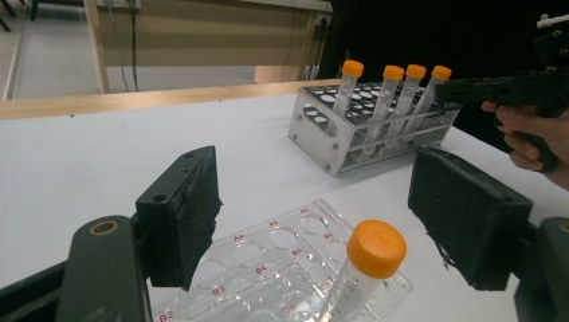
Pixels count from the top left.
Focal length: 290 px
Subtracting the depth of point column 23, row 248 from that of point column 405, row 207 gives 11.9 centimeters.
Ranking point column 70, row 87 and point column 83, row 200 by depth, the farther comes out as point column 70, row 87.
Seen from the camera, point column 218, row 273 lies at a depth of 14.8 centimeters.
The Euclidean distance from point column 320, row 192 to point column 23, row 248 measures 25.8 centimeters.
